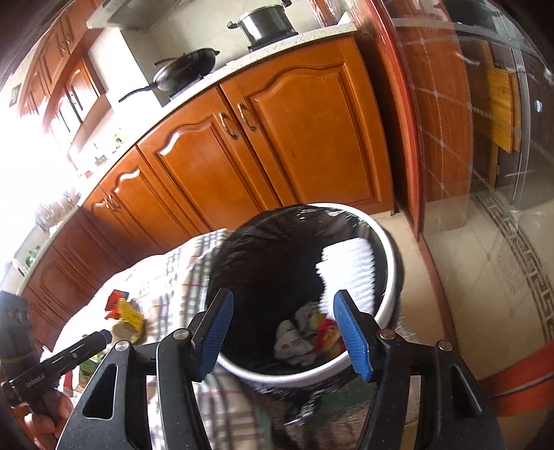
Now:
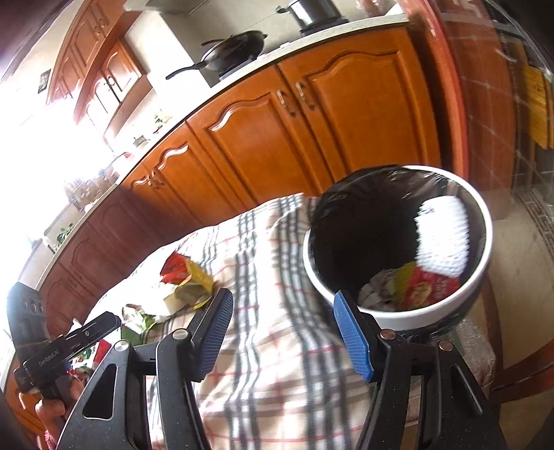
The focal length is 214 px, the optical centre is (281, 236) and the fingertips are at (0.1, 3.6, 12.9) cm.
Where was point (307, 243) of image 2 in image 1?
[208, 292]
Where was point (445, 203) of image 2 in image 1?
[349, 247]
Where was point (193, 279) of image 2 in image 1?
[125, 318]
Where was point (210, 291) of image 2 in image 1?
[140, 329]
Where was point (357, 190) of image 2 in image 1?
[264, 232]
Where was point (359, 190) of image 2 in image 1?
[266, 231]
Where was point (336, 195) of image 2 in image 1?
[240, 239]
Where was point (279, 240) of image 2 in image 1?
[190, 285]
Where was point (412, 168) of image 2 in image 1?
[321, 206]
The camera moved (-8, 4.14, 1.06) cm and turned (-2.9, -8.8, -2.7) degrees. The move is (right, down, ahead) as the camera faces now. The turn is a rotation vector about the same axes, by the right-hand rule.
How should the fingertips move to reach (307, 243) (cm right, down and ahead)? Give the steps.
In image 1: (208, 292)
Lens distortion: too large to triangulate
Depth ~ 22.2 cm
Right of the camera = (x - centre x) * depth / focal length = (307 - 281) * 22.2 / 214 = 2.7 cm
Down from the camera = (y - centre y) * depth / focal length = (243 - 236) * 22.2 / 214 = 0.7 cm
From the fingertips = (right, down, depth) - fingertips = (2.7, 0.7, 22.2) - (0.1, 3.6, 12.9) = (2.6, -2.9, 9.3) cm
Is that point where the fingertips would close? no
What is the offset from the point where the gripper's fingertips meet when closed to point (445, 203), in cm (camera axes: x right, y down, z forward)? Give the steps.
In image 1: (349, 247)
Lens distortion: too large to triangulate
Depth ~ 17.4 cm
Right of the camera ~ 17.3 cm
Down from the camera ~ -3.5 cm
From the fingertips = (right, down, depth) - fingertips = (17.3, -3.5, 17.4) - (0.1, 3.6, 12.9) = (17.2, -7.1, 4.5) cm
Is that point where the fingertips would close? no
